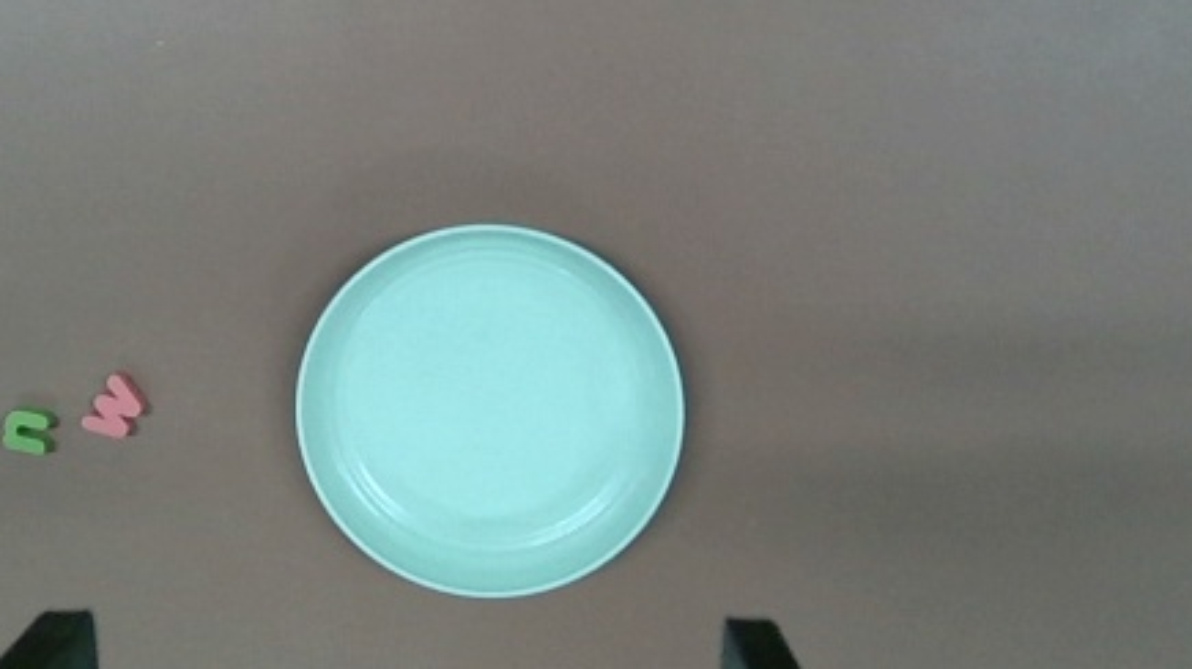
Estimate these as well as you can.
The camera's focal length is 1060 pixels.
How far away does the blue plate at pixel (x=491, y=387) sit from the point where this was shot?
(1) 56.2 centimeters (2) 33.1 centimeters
(1) 56.2 centimeters
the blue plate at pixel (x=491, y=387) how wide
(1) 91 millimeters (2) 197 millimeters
(2) 197 millimeters
